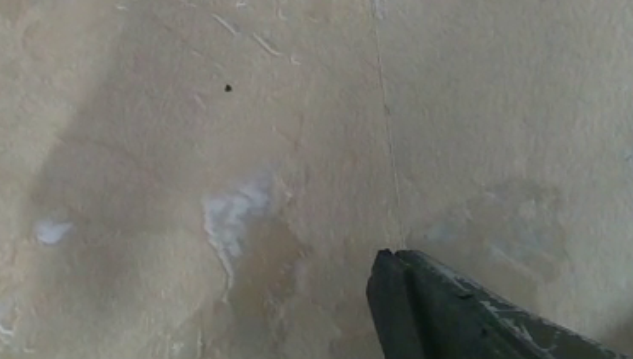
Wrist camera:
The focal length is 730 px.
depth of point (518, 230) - 15 centimetres
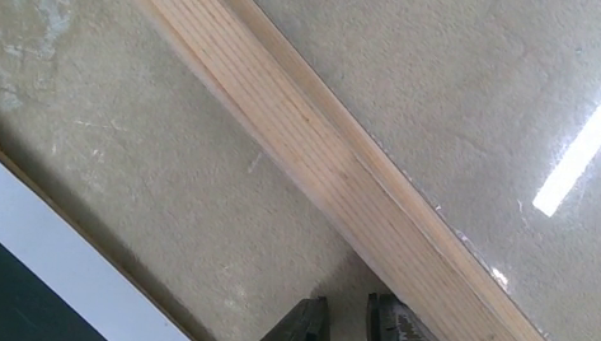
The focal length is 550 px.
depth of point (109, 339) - 15 centimetres
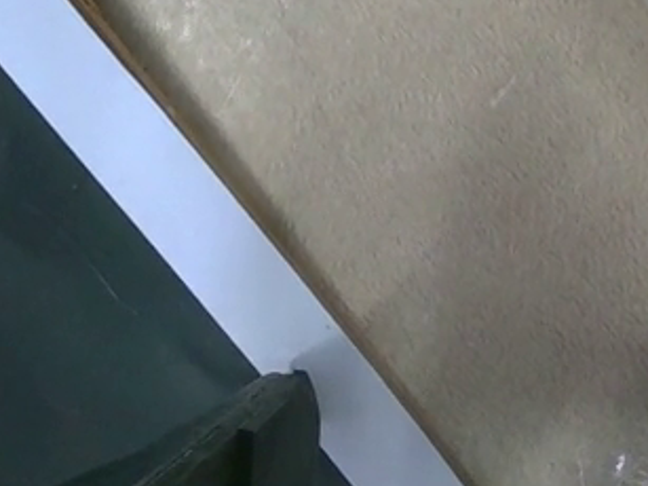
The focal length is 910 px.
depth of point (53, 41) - 15 centimetres
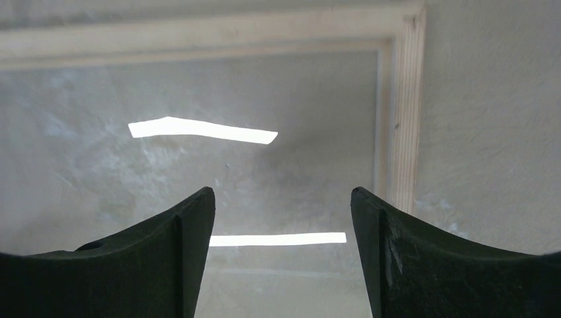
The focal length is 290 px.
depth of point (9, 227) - 22 centimetres
